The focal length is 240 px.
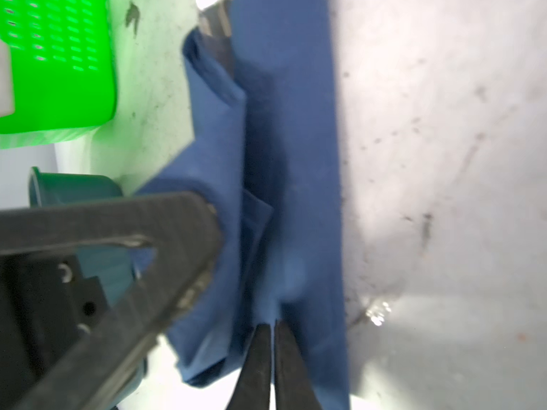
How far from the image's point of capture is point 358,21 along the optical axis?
0.078 meters

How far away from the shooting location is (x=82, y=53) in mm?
204

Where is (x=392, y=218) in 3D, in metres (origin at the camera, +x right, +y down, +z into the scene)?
(0.039, 0.004, 0.080)

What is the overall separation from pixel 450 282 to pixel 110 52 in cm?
30.4

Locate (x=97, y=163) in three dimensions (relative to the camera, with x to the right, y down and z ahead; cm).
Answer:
(-23.0, -5.1, 30.8)

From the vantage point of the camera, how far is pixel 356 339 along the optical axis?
95 mm

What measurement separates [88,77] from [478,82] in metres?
0.276

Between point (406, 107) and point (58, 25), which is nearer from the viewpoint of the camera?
point (406, 107)

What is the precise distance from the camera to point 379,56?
7.5cm

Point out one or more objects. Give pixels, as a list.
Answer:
- napkin (297, 138)

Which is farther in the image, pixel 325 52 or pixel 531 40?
pixel 325 52

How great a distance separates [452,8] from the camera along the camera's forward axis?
64 millimetres

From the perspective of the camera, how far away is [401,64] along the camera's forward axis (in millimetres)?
72

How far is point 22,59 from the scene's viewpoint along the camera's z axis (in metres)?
0.172

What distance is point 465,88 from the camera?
0.064 metres

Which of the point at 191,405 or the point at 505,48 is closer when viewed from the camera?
the point at 505,48

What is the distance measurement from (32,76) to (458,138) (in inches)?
10.75

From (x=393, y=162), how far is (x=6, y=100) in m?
0.148
